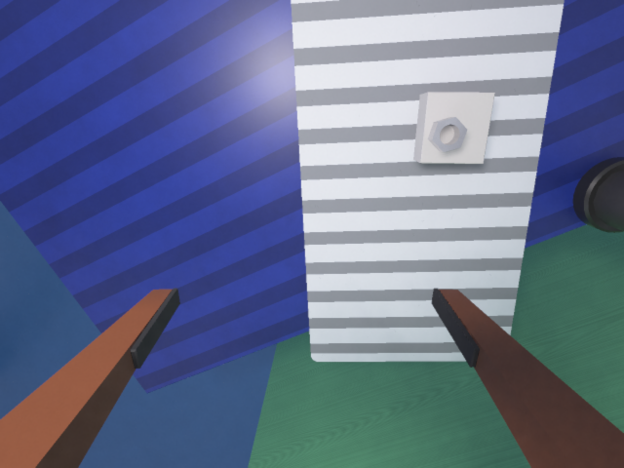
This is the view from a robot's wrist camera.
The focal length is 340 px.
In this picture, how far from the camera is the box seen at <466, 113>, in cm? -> 36 centimeters
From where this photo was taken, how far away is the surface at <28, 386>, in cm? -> 152 centimeters
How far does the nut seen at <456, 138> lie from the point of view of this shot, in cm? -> 36 centimeters
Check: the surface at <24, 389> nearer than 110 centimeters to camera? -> nope
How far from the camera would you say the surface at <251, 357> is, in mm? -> 1408 millimeters
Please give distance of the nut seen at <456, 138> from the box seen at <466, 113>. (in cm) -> 3 centimeters
